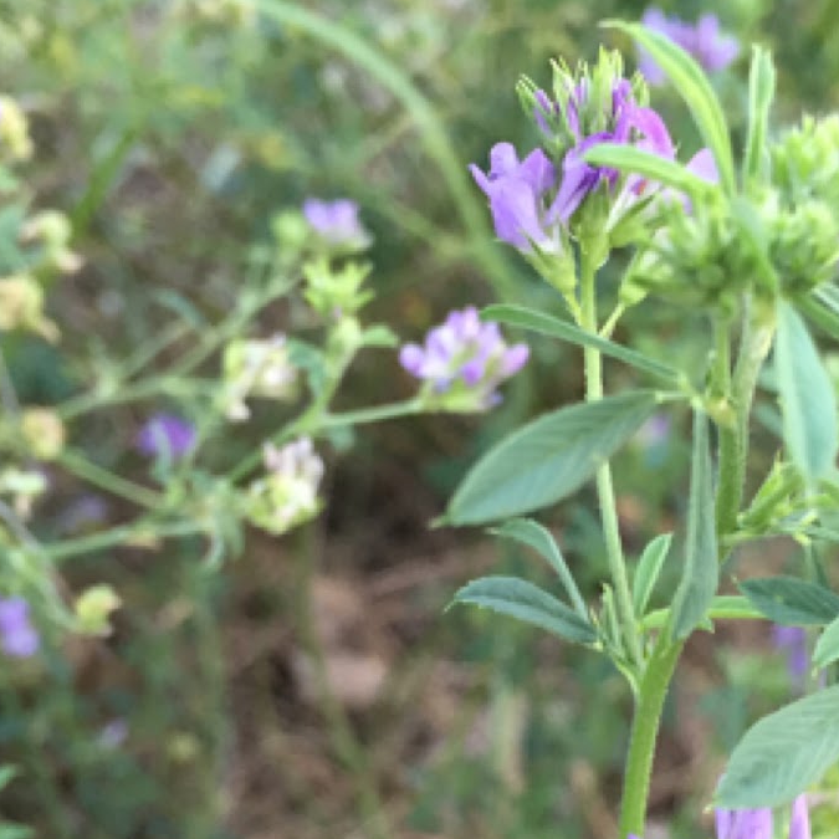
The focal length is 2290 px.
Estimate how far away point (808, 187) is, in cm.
20.4
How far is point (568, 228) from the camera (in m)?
0.22
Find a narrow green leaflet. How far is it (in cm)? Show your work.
Location: (697, 538)
Edge pixels: (683, 640), (706, 417)
Apparent span = √((706 - 683)² + (640 - 417)²) = 224 px
True span ≈ 2.0 cm
Depth = focal length · true span / apparent span = 2290 · 2.0 / 224 = 20.4 cm
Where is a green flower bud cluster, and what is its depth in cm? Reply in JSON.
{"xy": [765, 223], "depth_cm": 19.9}
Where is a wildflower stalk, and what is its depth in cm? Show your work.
Location: (604, 469)
Edge pixels: (583, 254), (634, 659)
Apparent span = √((634 - 583)² + (659 - 254)²) = 408 px
True span ≈ 4.0 cm
Depth = focal length · true span / apparent span = 2290 · 4.0 / 408 = 22.5 cm
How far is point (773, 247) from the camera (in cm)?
19.9
